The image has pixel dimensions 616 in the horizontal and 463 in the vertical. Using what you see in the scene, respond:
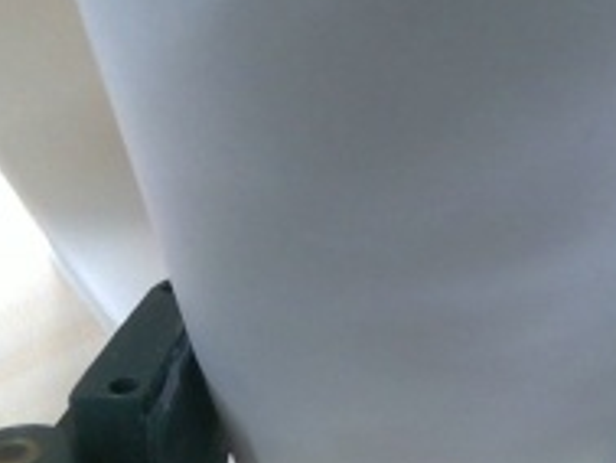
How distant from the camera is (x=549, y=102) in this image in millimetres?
42

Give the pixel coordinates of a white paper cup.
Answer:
(461, 210)

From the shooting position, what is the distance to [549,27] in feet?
0.128

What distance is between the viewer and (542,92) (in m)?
0.042

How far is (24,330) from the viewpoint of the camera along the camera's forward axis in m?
0.169

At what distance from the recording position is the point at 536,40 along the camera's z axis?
39 mm

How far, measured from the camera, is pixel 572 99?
42 mm

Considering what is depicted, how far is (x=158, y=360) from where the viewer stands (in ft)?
0.253
